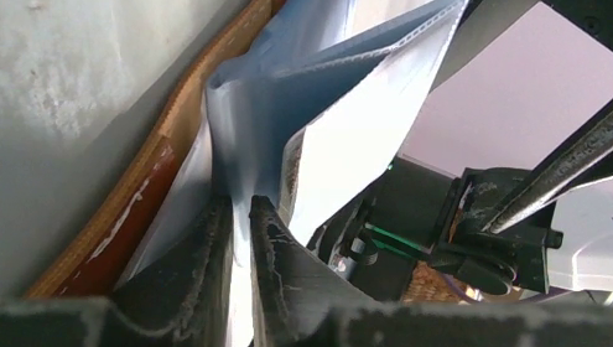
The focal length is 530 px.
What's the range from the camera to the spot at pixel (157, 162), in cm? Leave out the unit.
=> 9.3
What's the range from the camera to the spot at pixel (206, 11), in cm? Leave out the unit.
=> 10.0
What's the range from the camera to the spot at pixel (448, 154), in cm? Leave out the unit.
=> 79.8
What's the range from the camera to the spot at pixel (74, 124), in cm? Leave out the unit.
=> 7.7
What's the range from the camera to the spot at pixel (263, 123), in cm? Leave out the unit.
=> 11.8
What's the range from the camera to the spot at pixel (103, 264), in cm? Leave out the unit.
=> 8.8
